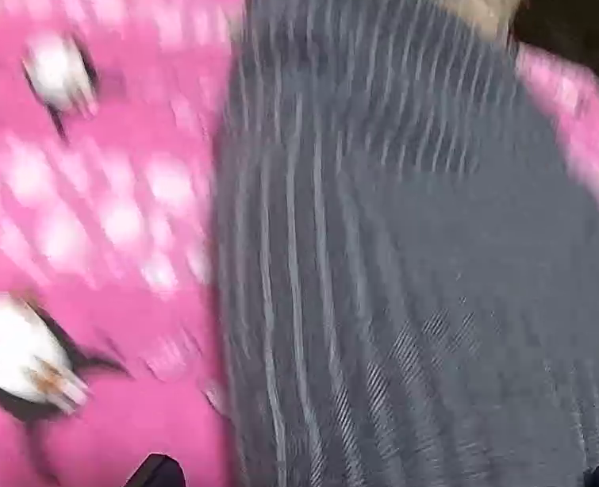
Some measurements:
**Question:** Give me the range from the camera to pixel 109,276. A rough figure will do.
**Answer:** Roughly 6 inches.

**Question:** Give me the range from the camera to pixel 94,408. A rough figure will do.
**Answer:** Roughly 5 inches.

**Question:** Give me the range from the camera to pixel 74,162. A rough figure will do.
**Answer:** Roughly 7 inches.

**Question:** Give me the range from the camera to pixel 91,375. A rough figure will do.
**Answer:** Roughly 5 inches.

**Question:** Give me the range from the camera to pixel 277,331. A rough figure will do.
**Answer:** Roughly 5 inches.

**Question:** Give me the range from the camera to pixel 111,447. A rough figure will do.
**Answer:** Roughly 5 inches.

